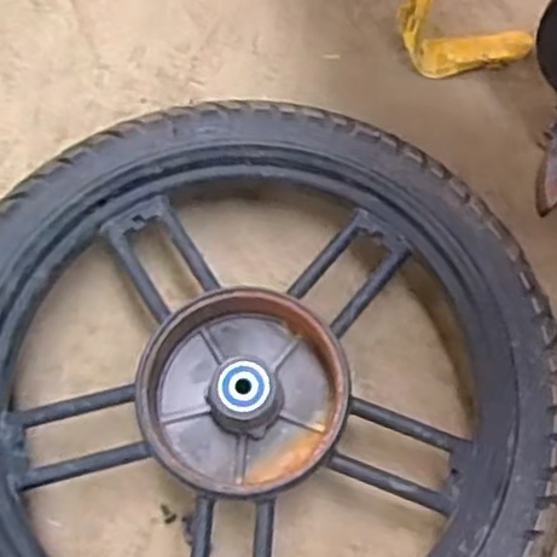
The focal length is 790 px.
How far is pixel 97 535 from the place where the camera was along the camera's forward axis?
0.496 m

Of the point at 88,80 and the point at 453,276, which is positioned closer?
the point at 453,276

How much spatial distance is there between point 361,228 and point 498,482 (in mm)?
178

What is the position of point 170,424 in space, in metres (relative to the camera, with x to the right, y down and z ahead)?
(-0.065, 0.089, 0.489)

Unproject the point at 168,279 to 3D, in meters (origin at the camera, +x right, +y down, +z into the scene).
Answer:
(-0.076, 0.001, 0.556)

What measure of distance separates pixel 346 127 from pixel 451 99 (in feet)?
0.461

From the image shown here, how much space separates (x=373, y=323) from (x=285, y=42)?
9.32 inches

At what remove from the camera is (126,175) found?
1.665 feet

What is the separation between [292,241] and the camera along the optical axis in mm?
568

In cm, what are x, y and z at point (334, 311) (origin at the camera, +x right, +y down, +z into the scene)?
(3.8, 2.2, 54.2)

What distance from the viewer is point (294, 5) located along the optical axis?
633mm

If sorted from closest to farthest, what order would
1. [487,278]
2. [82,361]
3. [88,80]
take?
[487,278] < [82,361] < [88,80]

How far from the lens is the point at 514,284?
471mm

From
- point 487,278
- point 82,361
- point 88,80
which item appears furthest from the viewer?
point 88,80

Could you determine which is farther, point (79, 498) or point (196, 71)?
point (196, 71)

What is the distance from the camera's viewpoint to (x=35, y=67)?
620 mm

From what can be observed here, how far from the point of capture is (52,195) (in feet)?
1.626

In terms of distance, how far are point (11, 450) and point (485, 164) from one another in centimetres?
37.8

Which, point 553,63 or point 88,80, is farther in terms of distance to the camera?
point 88,80

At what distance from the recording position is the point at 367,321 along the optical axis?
539 millimetres

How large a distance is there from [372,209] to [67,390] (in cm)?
23.0

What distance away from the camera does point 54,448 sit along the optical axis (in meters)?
0.504

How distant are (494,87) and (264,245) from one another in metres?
0.221
